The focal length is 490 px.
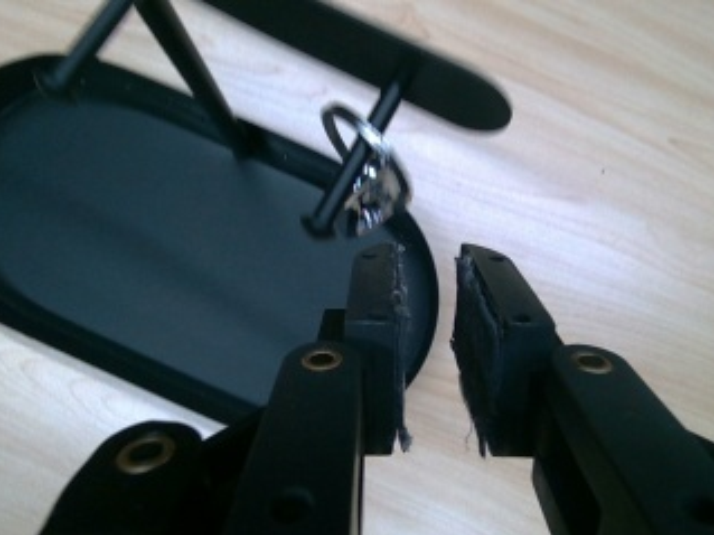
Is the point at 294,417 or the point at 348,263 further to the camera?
the point at 348,263

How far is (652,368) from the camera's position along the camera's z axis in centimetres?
28.7

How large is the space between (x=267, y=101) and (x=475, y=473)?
0.259 metres

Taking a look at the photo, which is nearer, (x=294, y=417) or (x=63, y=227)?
(x=294, y=417)

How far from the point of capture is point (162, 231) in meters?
0.297

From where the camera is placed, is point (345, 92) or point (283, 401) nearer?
point (283, 401)

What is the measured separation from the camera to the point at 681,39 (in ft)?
1.036

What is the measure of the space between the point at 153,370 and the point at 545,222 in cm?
25.1

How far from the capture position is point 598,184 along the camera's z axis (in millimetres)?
302

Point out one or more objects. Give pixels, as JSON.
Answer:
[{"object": "key ring", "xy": [368, 177]}]

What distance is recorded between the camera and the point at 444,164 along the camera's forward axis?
11.97 inches

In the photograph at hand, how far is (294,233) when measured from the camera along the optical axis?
29.6cm

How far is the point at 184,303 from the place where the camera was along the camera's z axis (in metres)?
0.292

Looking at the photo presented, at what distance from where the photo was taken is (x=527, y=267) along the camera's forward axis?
29.5cm

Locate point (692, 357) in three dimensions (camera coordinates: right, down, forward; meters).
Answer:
(0.210, 0.056, 0.289)

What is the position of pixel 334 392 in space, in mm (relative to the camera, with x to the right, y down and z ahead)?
(-3, 17, 67)

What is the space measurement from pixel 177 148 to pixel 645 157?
0.976 ft
